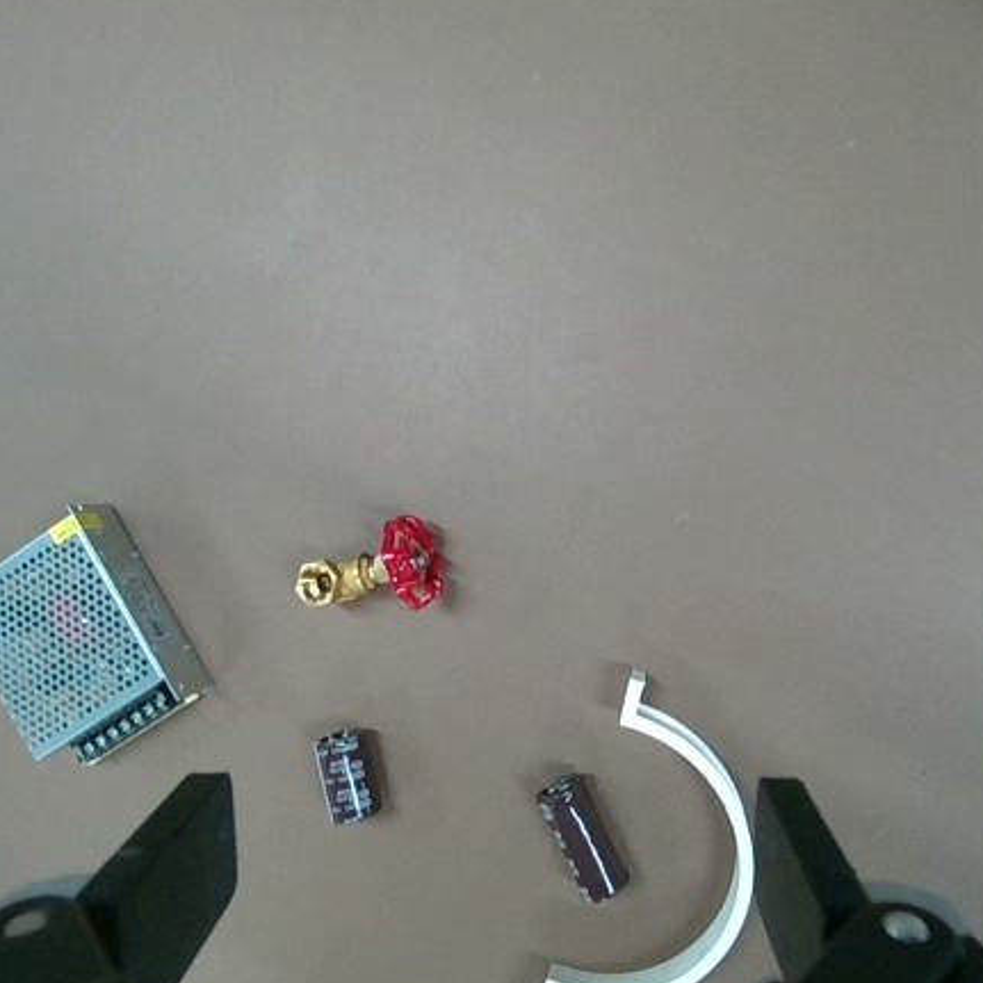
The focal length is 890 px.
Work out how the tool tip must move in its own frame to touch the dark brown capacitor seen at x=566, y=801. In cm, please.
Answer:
right by 2, down by 13, forward by 30
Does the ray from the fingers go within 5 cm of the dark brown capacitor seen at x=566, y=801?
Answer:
no
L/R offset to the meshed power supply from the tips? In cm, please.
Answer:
left by 25
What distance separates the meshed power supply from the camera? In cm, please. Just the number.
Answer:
50
